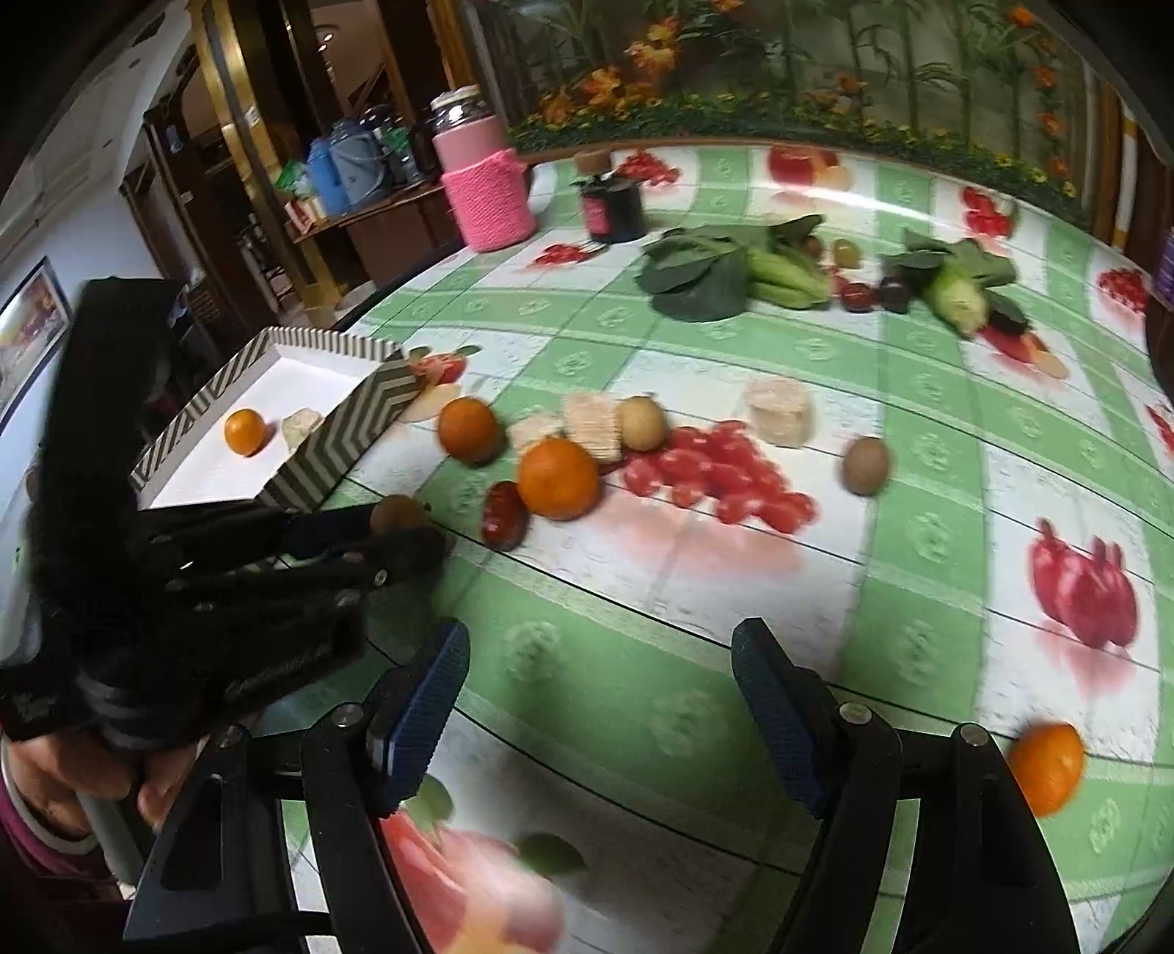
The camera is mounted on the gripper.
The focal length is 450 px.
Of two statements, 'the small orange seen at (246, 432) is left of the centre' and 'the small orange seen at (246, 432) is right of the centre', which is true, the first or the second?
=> the first
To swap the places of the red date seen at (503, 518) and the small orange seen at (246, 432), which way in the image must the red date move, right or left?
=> left
